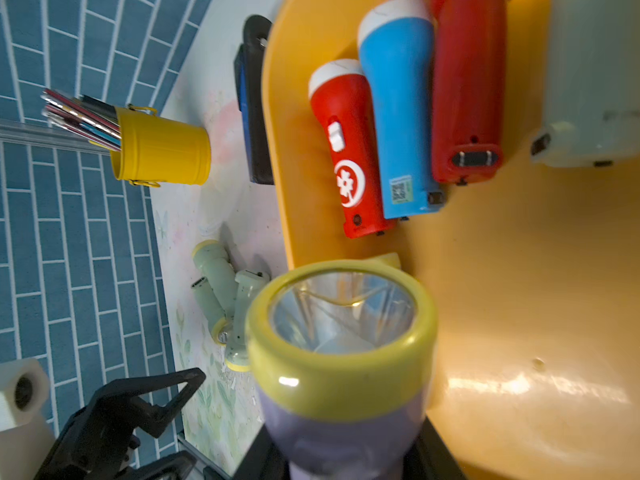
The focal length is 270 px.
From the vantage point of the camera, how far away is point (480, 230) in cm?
16.5

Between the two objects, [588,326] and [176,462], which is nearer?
[588,326]

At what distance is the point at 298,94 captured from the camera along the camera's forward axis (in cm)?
21.9

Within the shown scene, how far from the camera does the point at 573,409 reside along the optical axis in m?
0.134

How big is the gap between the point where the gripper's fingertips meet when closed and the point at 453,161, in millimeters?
120

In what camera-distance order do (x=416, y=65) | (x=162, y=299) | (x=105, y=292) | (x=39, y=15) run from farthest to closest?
(x=162, y=299), (x=105, y=292), (x=39, y=15), (x=416, y=65)

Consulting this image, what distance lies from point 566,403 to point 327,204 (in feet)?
0.622

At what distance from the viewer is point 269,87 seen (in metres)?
0.209

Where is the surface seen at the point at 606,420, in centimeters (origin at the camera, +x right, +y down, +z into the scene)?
(14.7, 8.6, 12.4)

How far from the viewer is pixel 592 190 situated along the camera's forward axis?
12.6cm

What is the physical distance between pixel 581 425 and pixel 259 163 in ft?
1.042

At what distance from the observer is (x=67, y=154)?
0.730m

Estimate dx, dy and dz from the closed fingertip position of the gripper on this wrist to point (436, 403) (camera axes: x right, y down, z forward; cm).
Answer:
(7.9, 6.0, 9.8)

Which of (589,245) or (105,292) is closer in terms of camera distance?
(589,245)

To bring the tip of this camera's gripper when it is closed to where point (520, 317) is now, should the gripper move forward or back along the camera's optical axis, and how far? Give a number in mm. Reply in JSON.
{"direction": "forward", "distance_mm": 57}

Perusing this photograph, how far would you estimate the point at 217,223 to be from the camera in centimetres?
46.7

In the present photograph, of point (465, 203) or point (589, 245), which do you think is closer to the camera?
point (589, 245)

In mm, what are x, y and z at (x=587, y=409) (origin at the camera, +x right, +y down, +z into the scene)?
(142, 84, 129)

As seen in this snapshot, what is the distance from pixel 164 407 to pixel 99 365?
0.569 metres

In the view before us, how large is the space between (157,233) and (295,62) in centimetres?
68.8

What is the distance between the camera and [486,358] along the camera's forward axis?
0.165 metres

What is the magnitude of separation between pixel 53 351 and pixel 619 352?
36.18 inches

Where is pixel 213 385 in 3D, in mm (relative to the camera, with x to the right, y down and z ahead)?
(-203, 262, 529)

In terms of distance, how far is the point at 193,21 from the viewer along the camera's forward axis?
496mm

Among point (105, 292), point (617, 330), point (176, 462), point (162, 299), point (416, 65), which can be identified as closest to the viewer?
point (617, 330)

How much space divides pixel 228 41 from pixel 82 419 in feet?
1.448

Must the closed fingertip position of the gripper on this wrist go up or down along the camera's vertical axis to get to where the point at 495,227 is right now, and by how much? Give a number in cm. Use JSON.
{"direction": "up", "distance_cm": 6.1}
